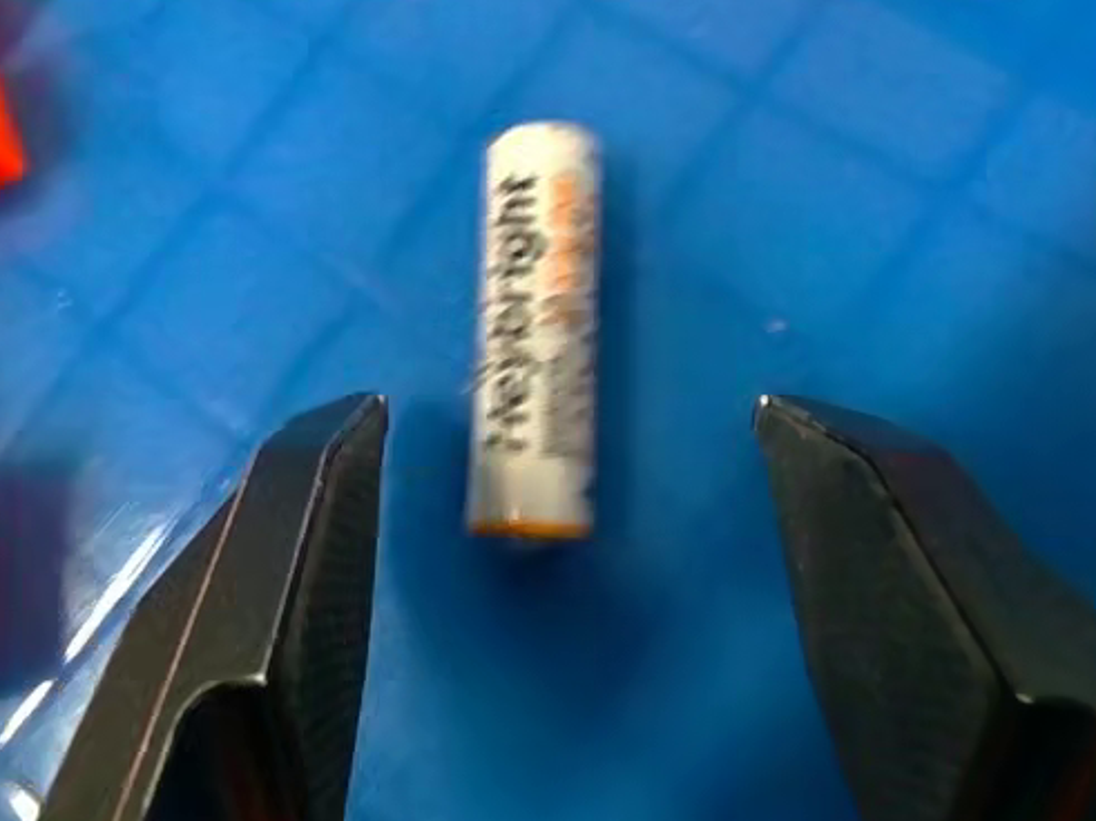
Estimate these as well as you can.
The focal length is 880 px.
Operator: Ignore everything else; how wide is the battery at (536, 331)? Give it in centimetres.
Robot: I'd put it at 1.5 cm.
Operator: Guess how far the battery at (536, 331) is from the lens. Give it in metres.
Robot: Around 0.107 m.
